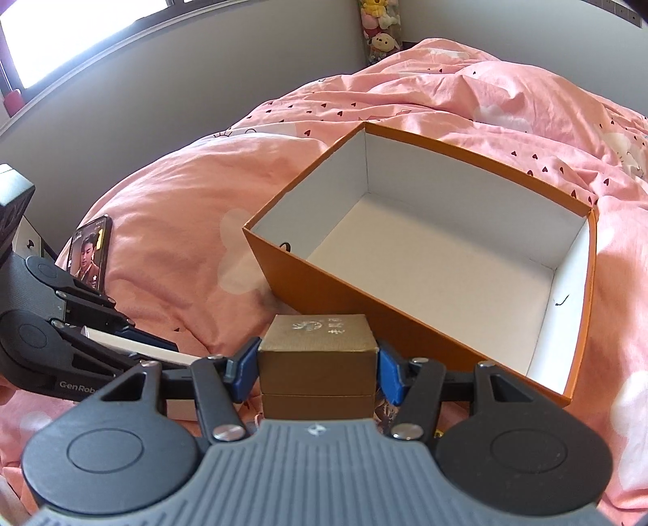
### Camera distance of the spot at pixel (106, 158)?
1.013 m.

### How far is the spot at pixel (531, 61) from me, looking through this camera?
1.123 m.

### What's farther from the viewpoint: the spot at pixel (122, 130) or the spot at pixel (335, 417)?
The spot at pixel (122, 130).

